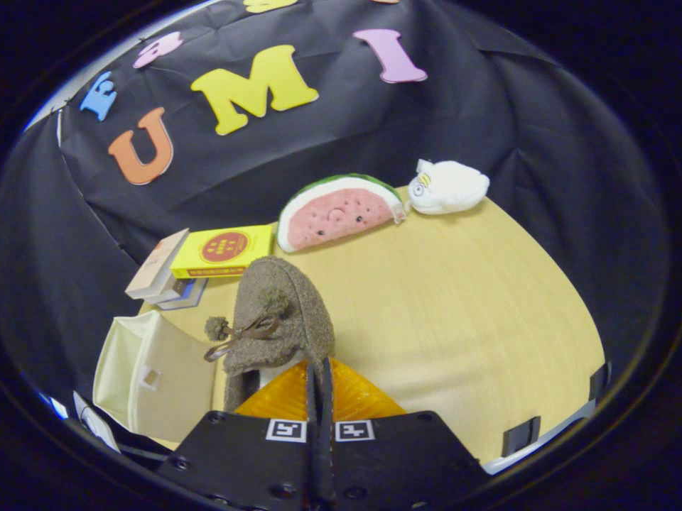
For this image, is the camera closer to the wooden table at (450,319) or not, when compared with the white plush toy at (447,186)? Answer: Yes
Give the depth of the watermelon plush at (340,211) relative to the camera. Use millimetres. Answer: 502 millimetres
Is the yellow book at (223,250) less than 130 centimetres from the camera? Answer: Yes
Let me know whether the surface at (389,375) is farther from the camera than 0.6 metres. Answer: No
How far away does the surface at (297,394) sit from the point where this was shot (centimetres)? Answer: 9.4 centimetres
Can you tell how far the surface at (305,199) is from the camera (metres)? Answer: 0.496 metres
